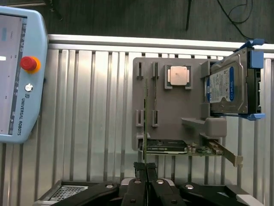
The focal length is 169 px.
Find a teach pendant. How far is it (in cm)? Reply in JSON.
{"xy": [17, 73], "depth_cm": 36.5}
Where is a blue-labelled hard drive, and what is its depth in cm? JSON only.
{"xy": [227, 86], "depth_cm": 29.8}
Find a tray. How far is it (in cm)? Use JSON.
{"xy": [171, 116], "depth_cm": 39.2}
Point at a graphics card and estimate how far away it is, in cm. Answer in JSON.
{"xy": [168, 147], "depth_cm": 31.7}
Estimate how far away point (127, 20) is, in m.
1.25
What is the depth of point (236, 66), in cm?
27.3
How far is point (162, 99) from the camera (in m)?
0.39
